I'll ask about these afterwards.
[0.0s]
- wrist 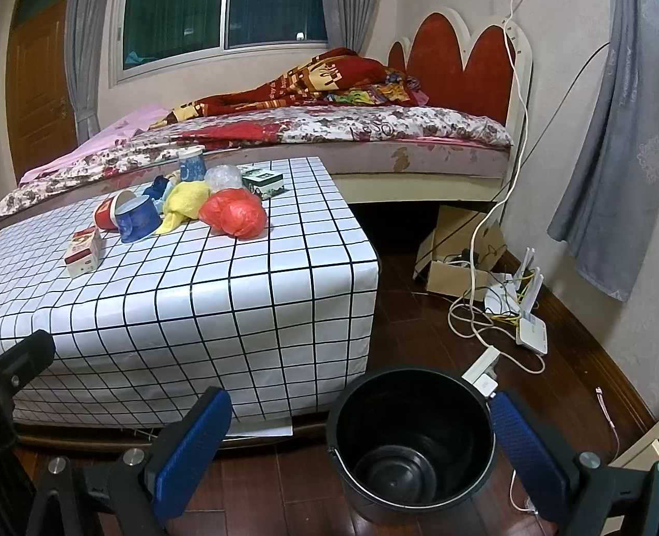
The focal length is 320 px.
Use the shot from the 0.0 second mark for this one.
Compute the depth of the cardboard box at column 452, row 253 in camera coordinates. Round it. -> 115 cm
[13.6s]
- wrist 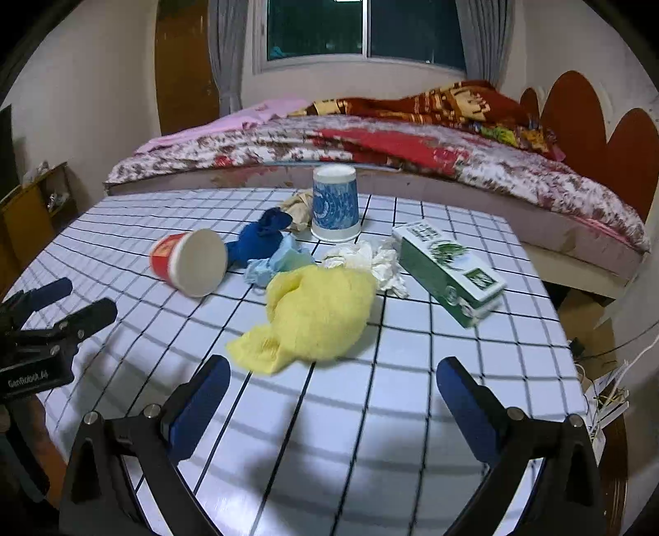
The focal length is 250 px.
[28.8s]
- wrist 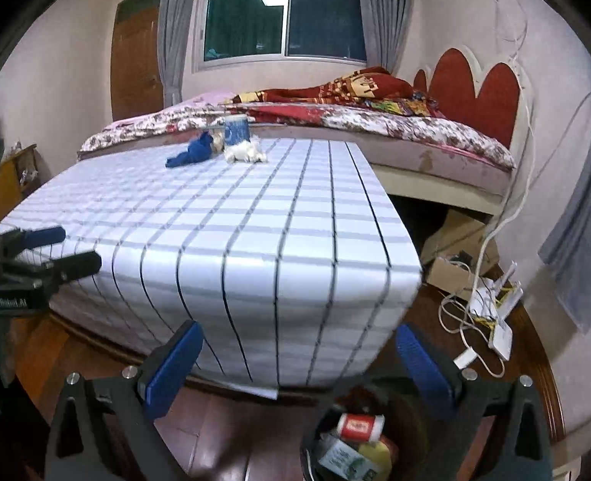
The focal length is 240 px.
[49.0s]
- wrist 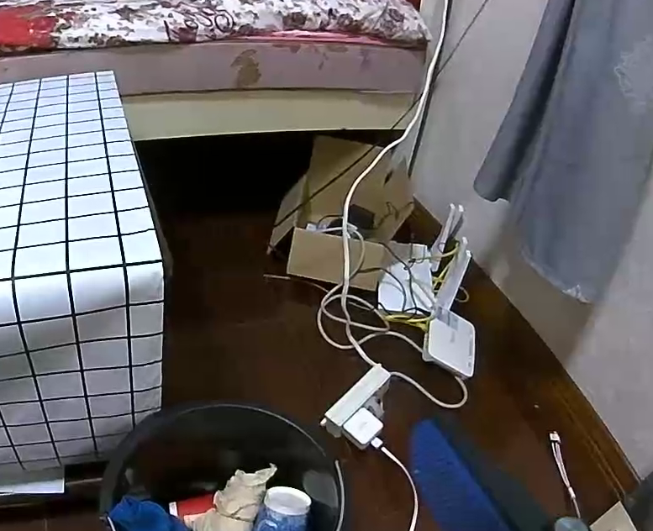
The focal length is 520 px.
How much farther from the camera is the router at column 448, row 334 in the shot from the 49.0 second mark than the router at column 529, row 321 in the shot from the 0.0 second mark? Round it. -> 18 cm
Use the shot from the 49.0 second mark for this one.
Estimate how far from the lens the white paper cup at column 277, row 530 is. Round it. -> 50 cm
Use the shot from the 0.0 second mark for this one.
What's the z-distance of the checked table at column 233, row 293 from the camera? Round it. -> 33 cm
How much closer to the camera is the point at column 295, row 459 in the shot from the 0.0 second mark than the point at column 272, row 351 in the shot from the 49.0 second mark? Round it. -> 38 cm
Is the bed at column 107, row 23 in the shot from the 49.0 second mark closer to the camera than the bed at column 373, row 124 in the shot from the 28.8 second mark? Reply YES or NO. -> NO
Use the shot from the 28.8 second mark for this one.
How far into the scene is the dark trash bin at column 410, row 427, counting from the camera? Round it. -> 30 cm
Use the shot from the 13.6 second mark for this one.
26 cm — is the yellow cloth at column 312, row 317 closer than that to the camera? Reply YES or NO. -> YES
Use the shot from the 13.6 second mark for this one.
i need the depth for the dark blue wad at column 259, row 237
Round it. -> 26 cm
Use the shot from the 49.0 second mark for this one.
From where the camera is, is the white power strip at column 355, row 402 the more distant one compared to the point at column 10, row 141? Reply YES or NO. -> YES
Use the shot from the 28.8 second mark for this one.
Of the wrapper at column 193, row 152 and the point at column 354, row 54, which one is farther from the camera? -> the point at column 354, row 54
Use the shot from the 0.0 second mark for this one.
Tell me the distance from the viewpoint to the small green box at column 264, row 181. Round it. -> 52 cm
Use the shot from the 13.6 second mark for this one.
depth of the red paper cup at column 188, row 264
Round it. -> 21 cm
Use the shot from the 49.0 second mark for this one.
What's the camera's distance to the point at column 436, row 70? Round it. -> 115 cm
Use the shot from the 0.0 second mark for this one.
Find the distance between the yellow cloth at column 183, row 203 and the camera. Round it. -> 46 cm
